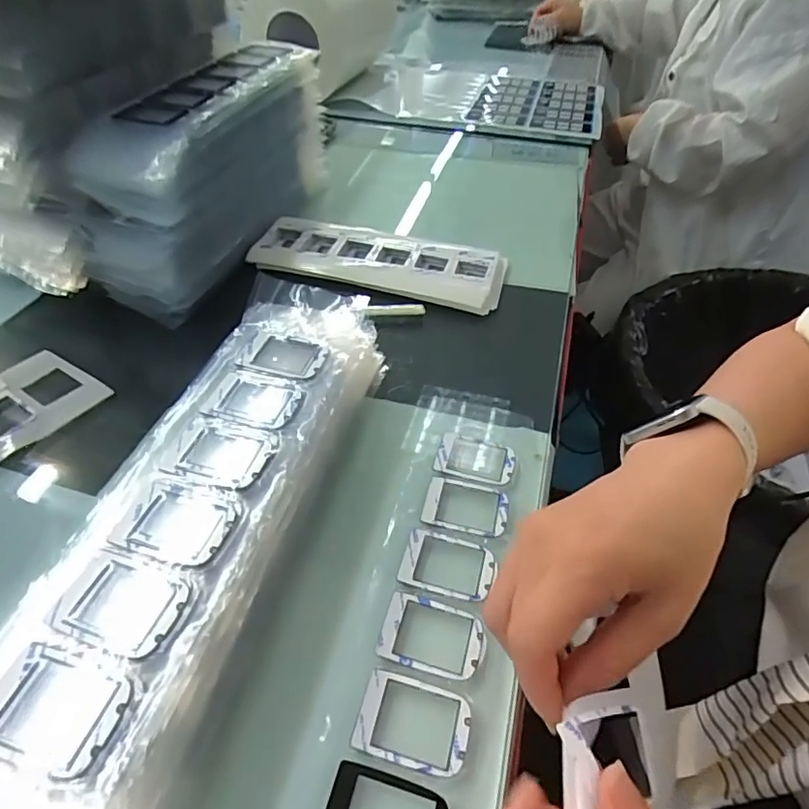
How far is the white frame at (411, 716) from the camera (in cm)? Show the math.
Edge pixels: (360, 707), (469, 740)
Real size ≈ 5.3 cm
Size in the image = √((469 − 360)² + (740 − 707)²) = 114 px
Focal length ≈ 540 px
Distance = focal length × real size / size in the image = 540 × 5.3 / 114 = 25.1 cm
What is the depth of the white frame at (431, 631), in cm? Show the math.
Edge pixels: (383, 623), (484, 656)
Real size ≈ 5.5 cm
Size in the image = √((484 − 383)² + (656 − 623)²) = 106 px
Distance = focal length × real size / size in the image = 540 × 5.5 / 106 = 28.0 cm
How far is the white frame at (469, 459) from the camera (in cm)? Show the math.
Edge pixels: (437, 450), (514, 471)
Real size ≈ 5.3 cm
Size in the image = √((514 − 437)² + (471 − 450)²) = 80 px
Distance = focal length × real size / size in the image = 540 × 5.3 / 80 = 35.8 cm
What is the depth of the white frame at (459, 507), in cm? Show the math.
Edge pixels: (425, 499), (507, 519)
Real size ≈ 5.3 cm
Size in the image = √((507 − 425)² + (519 − 499)²) = 84 px
Distance = focal length × real size / size in the image = 540 × 5.3 / 84 = 34.1 cm
